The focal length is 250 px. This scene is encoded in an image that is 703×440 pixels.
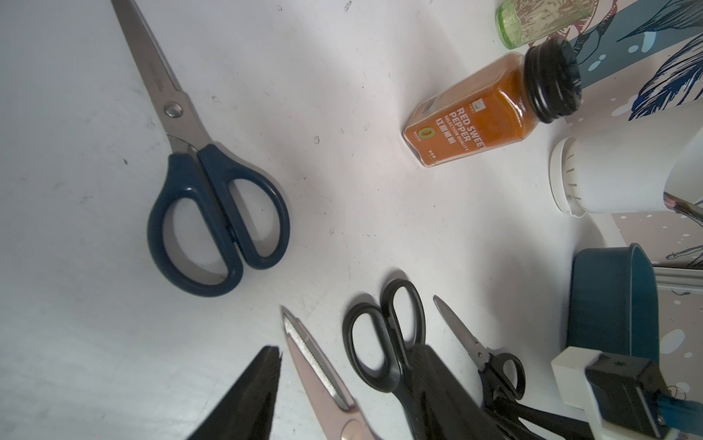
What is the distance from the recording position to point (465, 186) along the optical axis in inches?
10.27

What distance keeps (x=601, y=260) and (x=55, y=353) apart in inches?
22.11

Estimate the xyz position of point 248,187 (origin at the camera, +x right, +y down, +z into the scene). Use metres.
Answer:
(-0.059, -0.016, 0.147)

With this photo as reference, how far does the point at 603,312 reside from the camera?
0.340m

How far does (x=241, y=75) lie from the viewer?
0.489 ft

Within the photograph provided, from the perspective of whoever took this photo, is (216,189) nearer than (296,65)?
Yes

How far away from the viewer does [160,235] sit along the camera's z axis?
0.381ft

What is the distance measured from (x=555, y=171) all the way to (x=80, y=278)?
19.91 inches

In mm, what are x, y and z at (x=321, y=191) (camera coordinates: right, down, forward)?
(-18, -15, 171)

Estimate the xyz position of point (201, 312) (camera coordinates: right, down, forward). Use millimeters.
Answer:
(-77, 48, 130)

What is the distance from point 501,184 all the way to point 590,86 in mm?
308

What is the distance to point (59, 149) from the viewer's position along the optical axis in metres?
0.107

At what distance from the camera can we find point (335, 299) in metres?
0.171

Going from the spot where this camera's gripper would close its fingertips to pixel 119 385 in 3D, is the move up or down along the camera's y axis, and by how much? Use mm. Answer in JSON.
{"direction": "down", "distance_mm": 22}

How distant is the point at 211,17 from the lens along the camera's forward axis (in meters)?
0.142

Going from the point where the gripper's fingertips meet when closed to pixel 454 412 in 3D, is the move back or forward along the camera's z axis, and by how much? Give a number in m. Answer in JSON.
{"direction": "back", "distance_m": 0.032}

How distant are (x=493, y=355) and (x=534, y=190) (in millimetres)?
223

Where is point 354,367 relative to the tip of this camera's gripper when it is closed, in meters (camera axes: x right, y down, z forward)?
(0.005, 0.047, 0.074)

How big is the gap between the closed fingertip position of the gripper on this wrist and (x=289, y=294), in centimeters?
7.0

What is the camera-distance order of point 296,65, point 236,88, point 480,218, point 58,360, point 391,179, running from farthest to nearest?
point 480,218, point 391,179, point 296,65, point 236,88, point 58,360

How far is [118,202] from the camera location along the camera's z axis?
0.116 metres

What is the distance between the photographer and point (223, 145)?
14.1cm

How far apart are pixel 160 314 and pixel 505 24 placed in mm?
443

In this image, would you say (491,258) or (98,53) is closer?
(98,53)

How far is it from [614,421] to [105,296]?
10.94 inches

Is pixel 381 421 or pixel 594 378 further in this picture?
pixel 381 421

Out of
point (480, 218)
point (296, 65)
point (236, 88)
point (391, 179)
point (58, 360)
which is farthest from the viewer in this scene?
point (480, 218)
